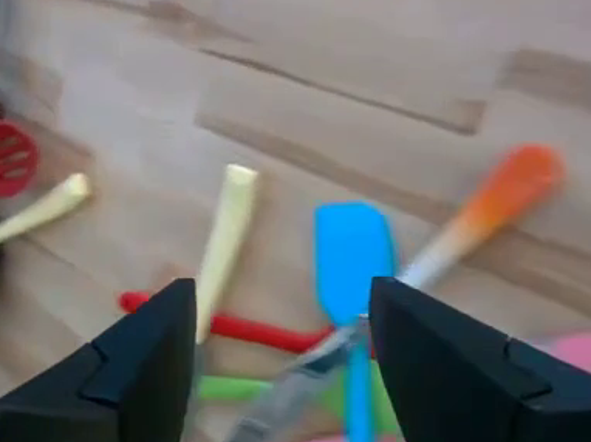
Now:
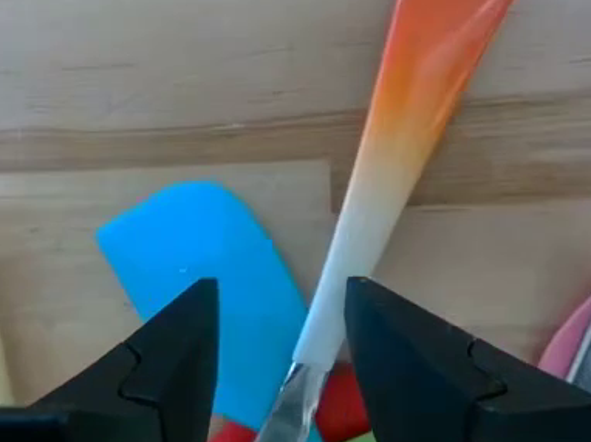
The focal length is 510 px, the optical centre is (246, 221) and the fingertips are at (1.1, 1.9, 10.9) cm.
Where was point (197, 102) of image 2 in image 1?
[385, 171]
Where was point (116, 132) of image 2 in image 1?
[345, 168]
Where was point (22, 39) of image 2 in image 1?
[325, 113]
